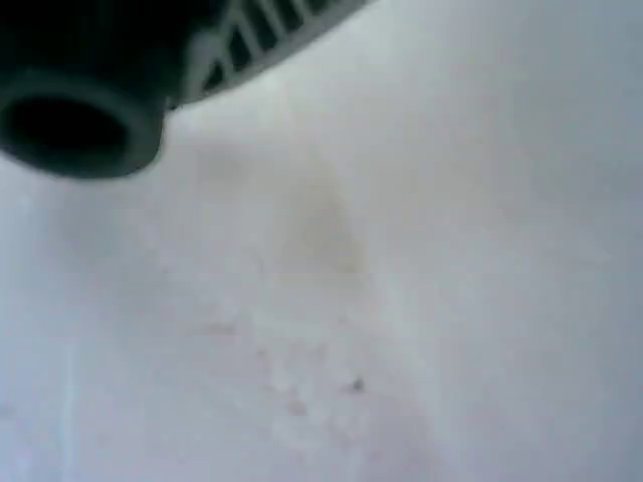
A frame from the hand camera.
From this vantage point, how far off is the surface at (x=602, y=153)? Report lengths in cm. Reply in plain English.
Its depth is about 14.4 cm.
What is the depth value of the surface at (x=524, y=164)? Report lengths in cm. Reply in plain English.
Roughly 14.9 cm from the viewpoint.
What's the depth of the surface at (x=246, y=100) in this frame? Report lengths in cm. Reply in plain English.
I'd estimate 15.2 cm.
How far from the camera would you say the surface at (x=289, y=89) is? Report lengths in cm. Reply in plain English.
15.0 cm or so.
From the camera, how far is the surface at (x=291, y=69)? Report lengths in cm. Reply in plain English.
Maybe 14.8 cm.
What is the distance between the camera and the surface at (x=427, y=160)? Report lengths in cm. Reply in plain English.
I'd estimate 15.2 cm.
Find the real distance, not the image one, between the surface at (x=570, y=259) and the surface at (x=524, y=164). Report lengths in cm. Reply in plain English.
Roughly 3.8 cm in a straight line.
